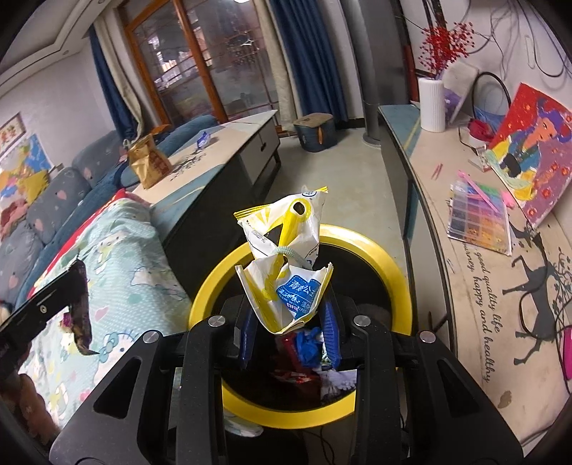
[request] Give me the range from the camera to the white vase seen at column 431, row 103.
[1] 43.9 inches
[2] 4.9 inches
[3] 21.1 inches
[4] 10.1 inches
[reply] [3]
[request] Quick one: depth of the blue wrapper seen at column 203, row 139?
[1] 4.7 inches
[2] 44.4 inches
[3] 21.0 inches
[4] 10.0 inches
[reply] [2]
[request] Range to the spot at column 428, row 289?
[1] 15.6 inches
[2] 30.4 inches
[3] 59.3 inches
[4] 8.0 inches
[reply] [1]
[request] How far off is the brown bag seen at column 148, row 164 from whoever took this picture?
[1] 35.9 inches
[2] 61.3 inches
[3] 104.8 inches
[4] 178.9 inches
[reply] [1]
